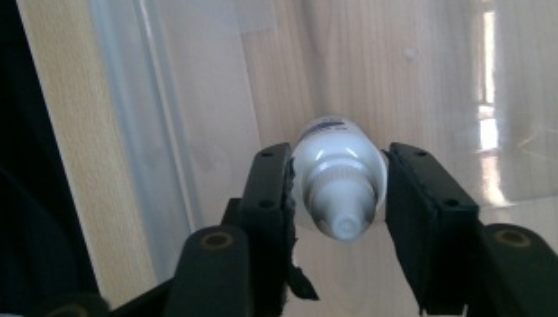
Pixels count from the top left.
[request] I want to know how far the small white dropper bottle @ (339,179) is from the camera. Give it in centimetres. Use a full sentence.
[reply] The small white dropper bottle @ (339,179) is at a depth of 9.1 centimetres.
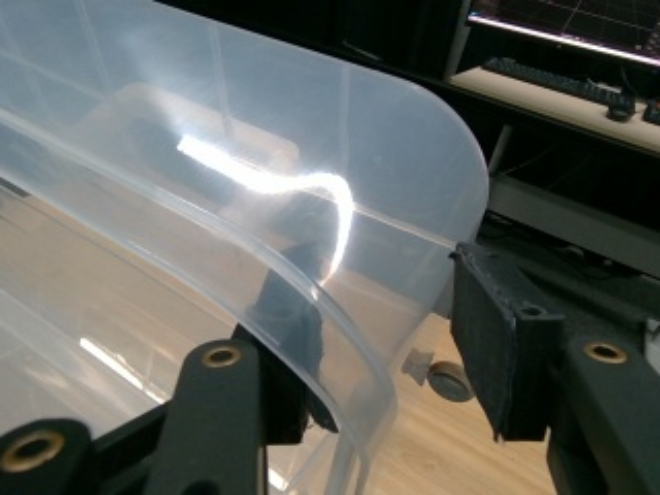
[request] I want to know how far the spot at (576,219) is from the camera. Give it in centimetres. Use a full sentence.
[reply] The spot at (576,219) is at a depth of 152.9 centimetres.
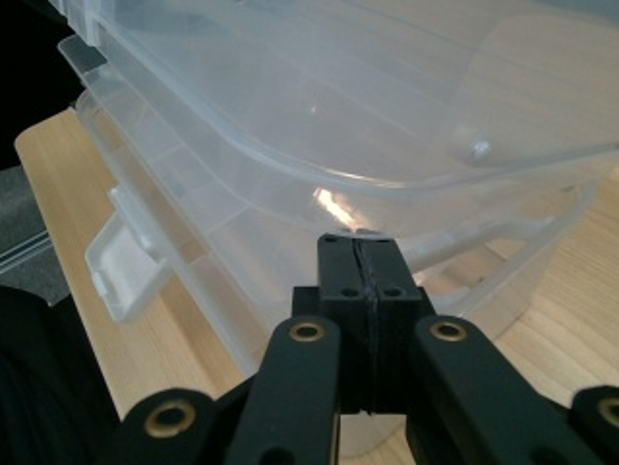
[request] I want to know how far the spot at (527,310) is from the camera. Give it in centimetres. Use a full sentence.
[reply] The spot at (527,310) is at a depth of 26.2 centimetres.
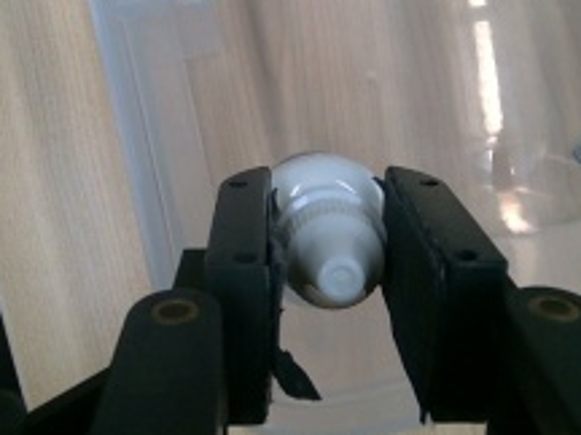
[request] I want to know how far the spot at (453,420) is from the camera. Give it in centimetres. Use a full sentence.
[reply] The spot at (453,420) is at a depth of 8.3 centimetres.
